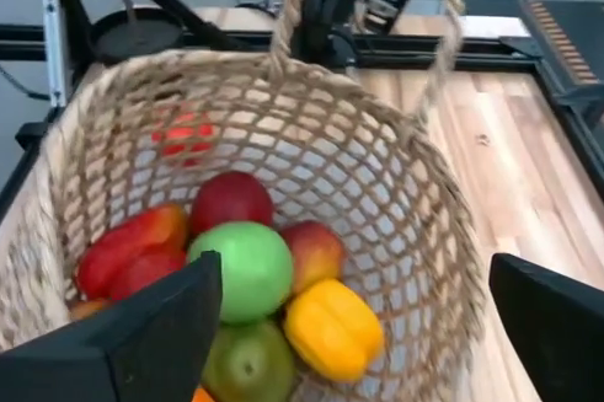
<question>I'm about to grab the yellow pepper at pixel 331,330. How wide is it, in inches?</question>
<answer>3</answer>
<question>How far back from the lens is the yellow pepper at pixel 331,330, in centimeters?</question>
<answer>31</answer>
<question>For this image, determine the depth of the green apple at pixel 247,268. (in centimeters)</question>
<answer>29</answer>
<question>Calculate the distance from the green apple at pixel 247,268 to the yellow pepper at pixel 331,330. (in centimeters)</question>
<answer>8</answer>
